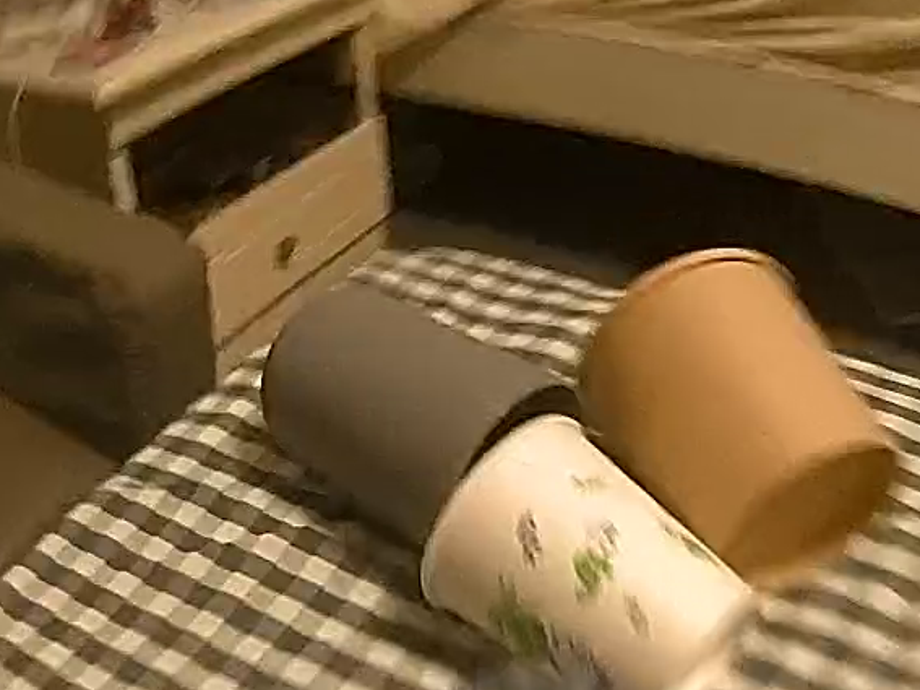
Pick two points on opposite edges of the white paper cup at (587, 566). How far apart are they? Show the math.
True span ≈ 8.8 cm
Edges: (460, 484), (727, 657)
Span in pixels = √((727 − 460)² + (657 − 484)²) = 318 px
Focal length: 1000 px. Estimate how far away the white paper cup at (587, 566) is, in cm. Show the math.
Depth = focal length × true span ÷ span in pixels = 1000 × 8.8 ÷ 318 = 27.7 cm
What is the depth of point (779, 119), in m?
1.096
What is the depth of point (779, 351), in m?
0.307
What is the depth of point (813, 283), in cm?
141.6
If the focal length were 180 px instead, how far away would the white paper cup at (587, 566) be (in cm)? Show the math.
Depth = focal length × true span ÷ span in pixels = 180 × 8.8 ÷ 318 = 5.0 cm
